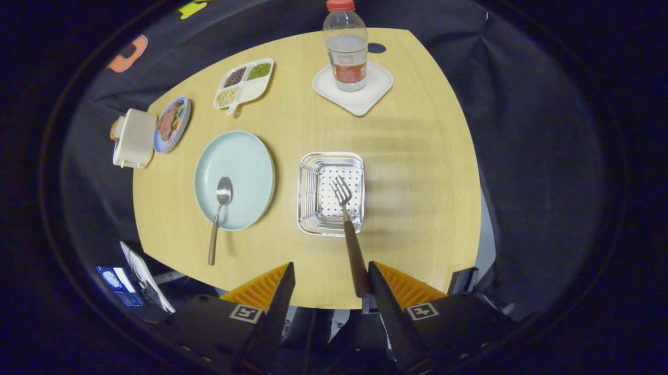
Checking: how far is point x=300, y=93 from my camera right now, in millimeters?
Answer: The depth is 319 mm.
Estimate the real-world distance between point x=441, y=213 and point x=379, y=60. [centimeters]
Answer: I'd say 38.7 cm.
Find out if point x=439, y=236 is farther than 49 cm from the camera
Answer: No.
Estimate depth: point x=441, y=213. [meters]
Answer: 0.264 m from the camera.
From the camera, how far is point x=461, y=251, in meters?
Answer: It's roughly 0.250 m from the lens.
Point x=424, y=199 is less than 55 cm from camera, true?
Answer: Yes.
